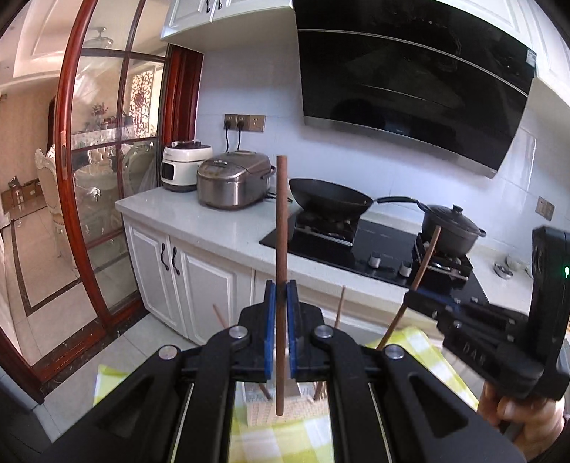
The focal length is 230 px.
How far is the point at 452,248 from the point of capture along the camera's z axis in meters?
0.61

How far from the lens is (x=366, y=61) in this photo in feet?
1.97

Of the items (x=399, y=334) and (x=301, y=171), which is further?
(x=301, y=171)

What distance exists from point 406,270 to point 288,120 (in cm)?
86.5

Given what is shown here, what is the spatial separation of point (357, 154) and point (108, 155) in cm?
125.7

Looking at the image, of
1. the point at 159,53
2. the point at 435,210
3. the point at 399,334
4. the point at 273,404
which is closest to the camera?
the point at 273,404

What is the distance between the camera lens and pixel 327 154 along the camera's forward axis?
1.03 meters

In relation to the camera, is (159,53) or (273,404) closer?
(273,404)

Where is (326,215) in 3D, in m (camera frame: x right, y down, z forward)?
(0.138, -0.053, 0.743)

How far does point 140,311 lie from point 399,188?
1.69 m

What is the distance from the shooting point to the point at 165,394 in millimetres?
48

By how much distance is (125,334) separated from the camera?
3.455 feet

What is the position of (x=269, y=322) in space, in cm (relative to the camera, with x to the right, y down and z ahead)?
(-0.6, 3.8, 9.0)

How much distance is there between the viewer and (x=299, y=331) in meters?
0.08

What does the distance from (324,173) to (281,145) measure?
26.3cm

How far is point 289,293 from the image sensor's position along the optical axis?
11.2 centimetres

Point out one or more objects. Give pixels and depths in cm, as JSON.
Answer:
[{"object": "black pot", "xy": [452, 231], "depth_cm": 58.3}, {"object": "white lattice utensil basket", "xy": [260, 410], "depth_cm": 24.0}, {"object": "rice cooker", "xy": [234, 181], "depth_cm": 84.9}, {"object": "white counter", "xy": [223, 225], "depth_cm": 78.1}, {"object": "wok", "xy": [329, 199], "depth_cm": 65.8}, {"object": "brown wooden chopstick", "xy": [281, 225], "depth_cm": 12.7}]

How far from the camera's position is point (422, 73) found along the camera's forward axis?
1.765 ft
